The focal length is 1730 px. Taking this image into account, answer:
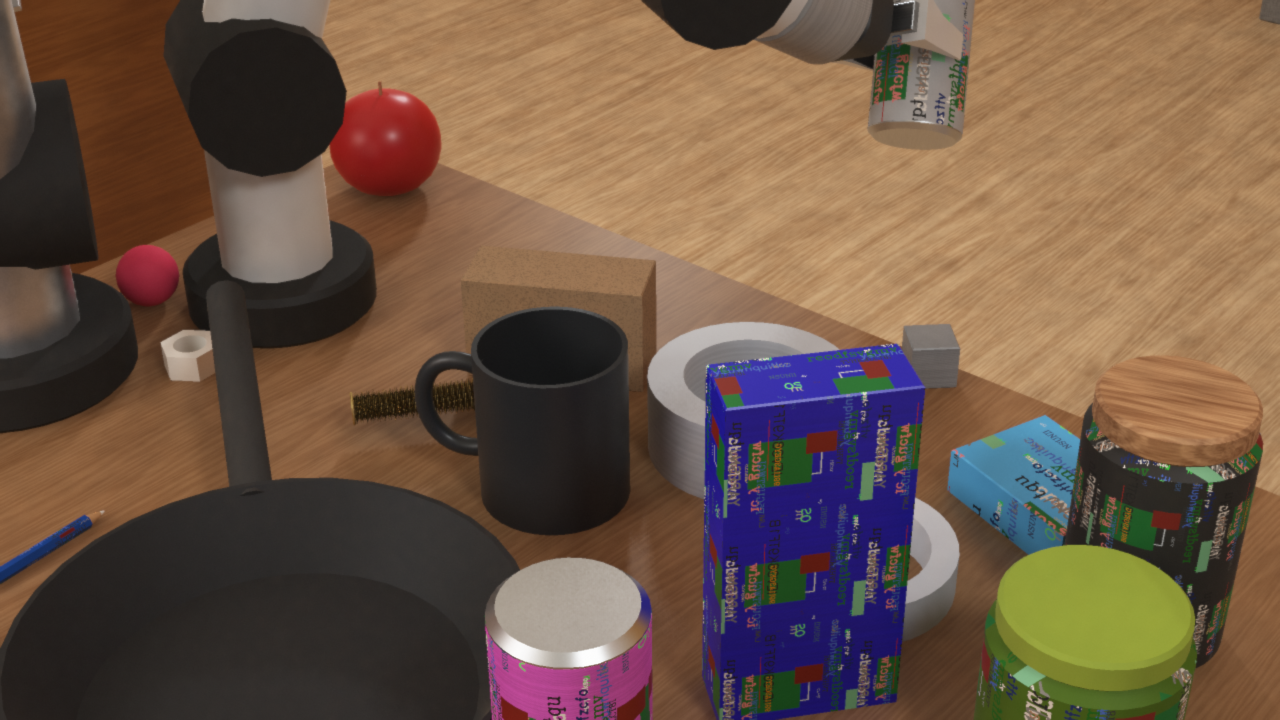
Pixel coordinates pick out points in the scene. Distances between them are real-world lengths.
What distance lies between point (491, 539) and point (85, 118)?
68.4 centimetres

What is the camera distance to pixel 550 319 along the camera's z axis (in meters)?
0.941

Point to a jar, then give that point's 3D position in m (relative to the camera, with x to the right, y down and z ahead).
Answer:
(1171, 476), at (0.232, 0.051, 0.757)

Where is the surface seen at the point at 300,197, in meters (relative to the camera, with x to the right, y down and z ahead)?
(-0.209, -0.100, 1.066)

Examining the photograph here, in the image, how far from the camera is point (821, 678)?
79.1cm

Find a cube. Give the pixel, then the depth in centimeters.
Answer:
[932, 354], 102.5 centimeters

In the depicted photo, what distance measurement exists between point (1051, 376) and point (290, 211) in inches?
61.60

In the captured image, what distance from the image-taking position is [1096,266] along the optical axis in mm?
2680

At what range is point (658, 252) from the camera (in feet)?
3.899

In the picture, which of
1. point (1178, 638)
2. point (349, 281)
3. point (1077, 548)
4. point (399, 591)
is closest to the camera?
point (1178, 638)

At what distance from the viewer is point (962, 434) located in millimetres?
997

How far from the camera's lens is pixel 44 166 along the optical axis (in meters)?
0.955

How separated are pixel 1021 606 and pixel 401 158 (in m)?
0.649

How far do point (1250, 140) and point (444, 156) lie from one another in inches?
56.13

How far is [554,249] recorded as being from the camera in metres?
1.194

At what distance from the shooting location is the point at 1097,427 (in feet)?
2.576

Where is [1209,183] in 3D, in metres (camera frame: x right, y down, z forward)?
(0.961, -0.298, 2.923)

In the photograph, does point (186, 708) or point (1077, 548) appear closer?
point (1077, 548)

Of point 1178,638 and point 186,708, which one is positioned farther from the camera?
point 186,708
